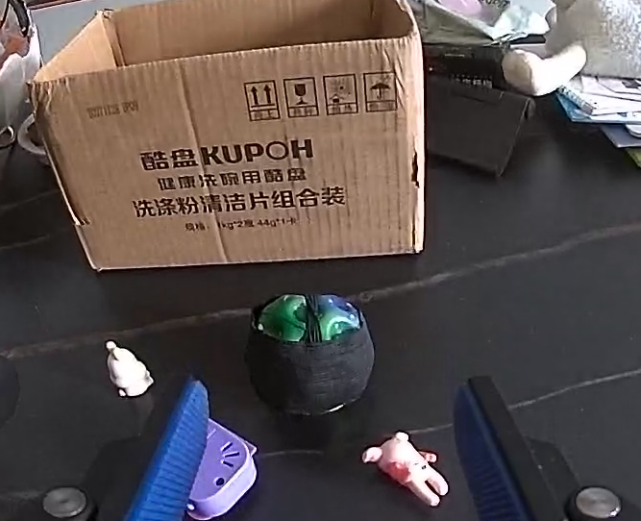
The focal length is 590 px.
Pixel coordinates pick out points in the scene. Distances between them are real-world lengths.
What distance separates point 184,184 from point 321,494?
0.201 meters

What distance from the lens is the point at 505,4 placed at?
498 mm

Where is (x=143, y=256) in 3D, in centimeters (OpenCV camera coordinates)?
(-12.2, -0.2, 39.6)

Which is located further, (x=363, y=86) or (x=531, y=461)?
(x=363, y=86)

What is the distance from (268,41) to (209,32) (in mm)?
47

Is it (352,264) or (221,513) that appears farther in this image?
(352,264)

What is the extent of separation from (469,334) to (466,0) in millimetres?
339

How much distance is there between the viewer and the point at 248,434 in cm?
29.4

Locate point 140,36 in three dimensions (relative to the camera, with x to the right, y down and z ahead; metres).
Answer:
(-0.144, -0.177, 0.430)

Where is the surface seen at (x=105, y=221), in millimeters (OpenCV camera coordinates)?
(-144, -25, 377)

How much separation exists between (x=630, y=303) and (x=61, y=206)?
458 millimetres

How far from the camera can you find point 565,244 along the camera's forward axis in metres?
0.378

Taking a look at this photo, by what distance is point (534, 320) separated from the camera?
1.081 feet

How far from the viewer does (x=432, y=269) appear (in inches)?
14.77

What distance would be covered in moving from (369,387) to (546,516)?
237 mm

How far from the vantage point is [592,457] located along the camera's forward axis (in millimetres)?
254

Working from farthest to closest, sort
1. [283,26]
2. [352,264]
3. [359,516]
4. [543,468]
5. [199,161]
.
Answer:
1. [283,26]
2. [352,264]
3. [199,161]
4. [359,516]
5. [543,468]

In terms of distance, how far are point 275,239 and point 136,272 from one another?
107 millimetres

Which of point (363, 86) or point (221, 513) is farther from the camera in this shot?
point (363, 86)

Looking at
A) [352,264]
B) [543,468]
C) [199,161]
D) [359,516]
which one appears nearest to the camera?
[543,468]

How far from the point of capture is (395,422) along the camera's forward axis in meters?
0.290

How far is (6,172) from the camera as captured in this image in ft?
1.849

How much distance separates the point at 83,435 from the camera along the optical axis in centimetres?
29.9
